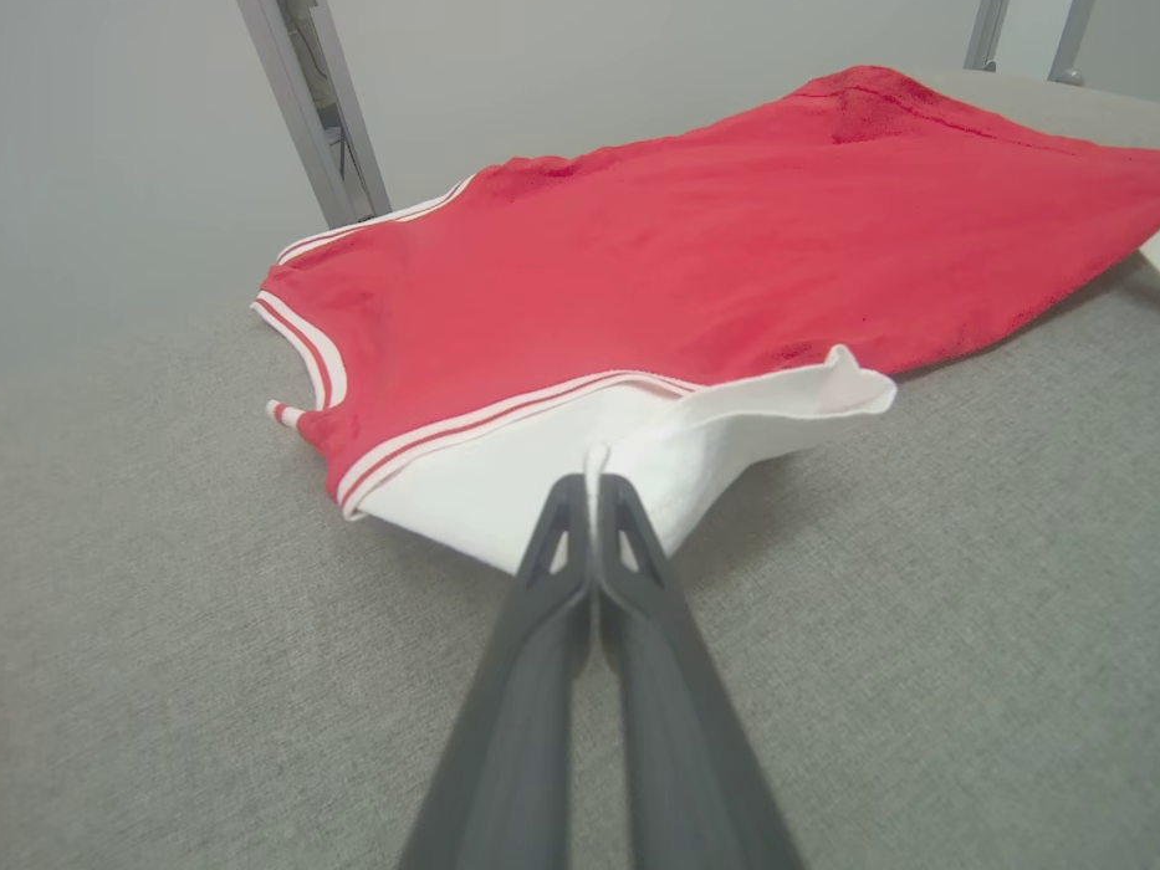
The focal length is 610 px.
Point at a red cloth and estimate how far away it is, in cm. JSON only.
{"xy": [867, 219], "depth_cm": 30.5}
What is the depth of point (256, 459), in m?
0.231
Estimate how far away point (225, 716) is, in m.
0.162
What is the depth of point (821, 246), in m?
0.293
